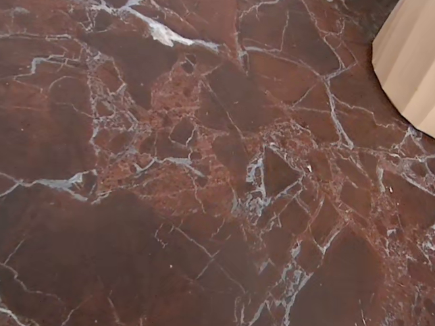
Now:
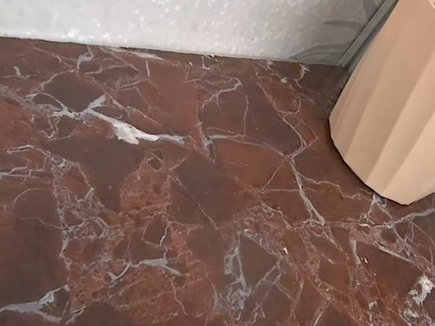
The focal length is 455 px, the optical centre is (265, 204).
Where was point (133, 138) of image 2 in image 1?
[168, 39]
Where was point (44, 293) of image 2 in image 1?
[73, 174]
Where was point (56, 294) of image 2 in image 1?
[84, 176]
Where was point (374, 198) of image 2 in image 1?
[409, 130]
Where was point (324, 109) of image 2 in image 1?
[369, 34]
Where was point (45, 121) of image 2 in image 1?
[83, 13]
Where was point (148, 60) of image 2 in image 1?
out of view
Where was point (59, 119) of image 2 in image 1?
[97, 12]
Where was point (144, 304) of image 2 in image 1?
[165, 197]
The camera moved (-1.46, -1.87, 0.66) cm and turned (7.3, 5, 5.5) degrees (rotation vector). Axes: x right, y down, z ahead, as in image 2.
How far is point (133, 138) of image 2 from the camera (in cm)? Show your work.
Match in image 1: (168, 39)
Lens distortion: small, but non-square pixels can throw off triangulation
Estimated depth ≈ 38.5 cm
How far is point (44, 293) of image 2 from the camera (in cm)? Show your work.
Match in image 1: (73, 174)
Lens distortion: small, but non-square pixels can throw off triangulation
Estimated depth ≈ 27.0 cm
